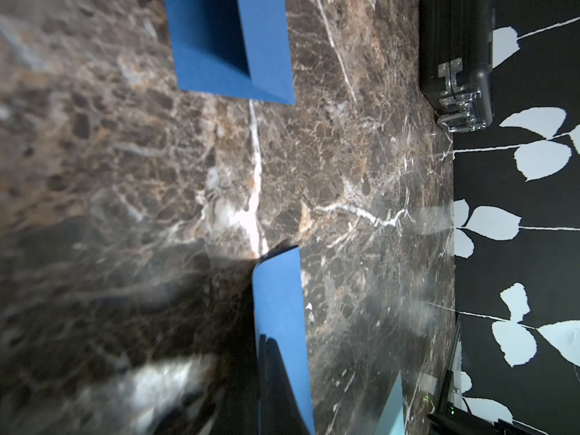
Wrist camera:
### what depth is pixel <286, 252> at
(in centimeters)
about 11.5 centimeters

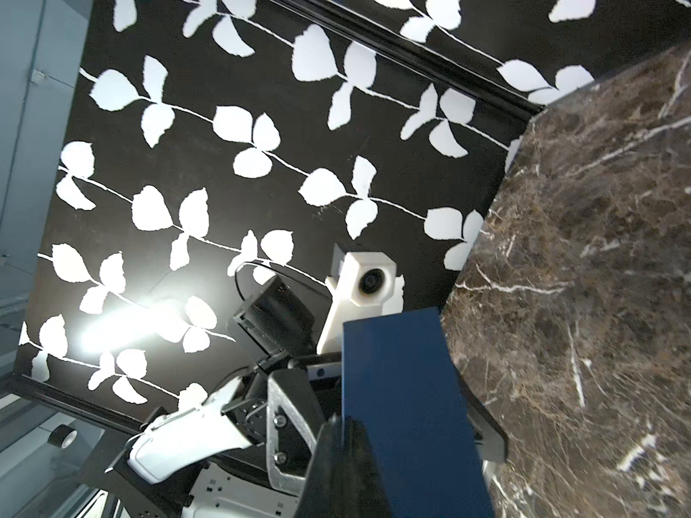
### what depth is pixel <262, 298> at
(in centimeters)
about 27.8 centimeters

